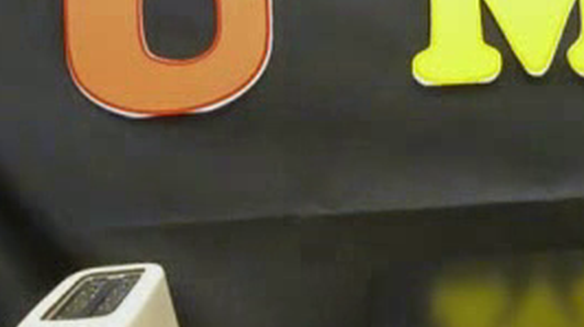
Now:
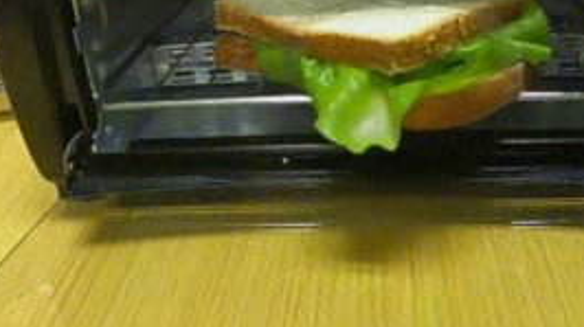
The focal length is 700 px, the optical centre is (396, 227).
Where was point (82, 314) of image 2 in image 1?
out of view
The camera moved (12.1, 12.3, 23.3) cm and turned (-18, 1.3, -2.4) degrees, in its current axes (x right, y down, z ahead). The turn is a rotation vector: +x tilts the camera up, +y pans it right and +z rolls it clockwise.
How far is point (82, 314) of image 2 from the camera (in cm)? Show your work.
In image 1: out of view, so can't triangulate
Depth ≈ 24.1 cm
